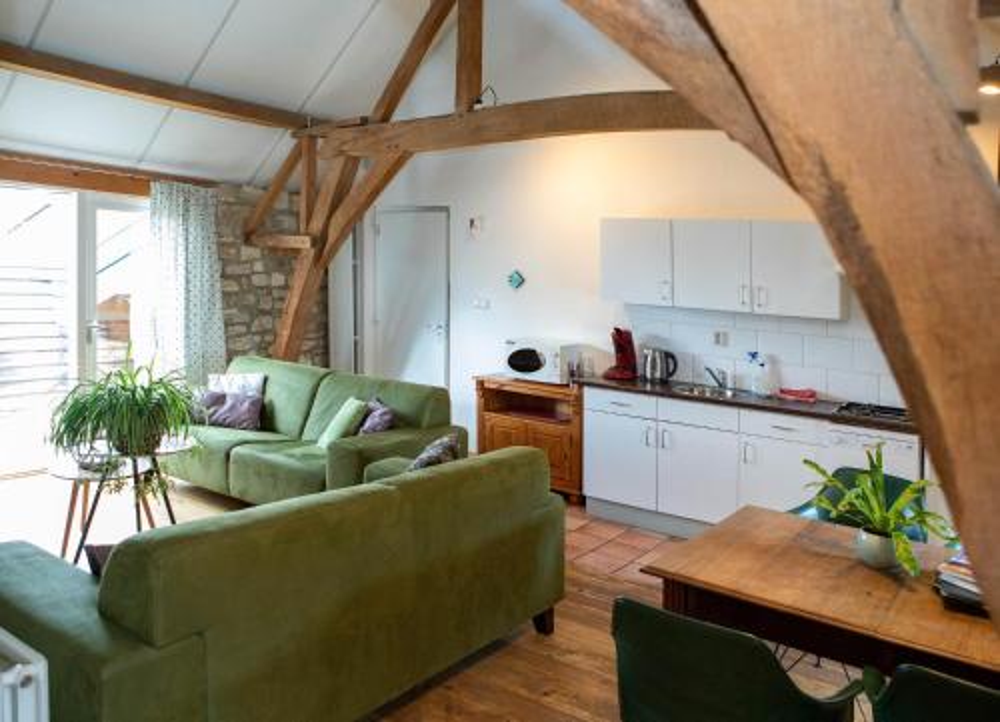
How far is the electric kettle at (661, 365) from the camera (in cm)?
586.7
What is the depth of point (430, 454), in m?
3.842
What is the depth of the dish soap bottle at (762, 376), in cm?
549.2
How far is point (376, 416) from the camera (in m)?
5.406
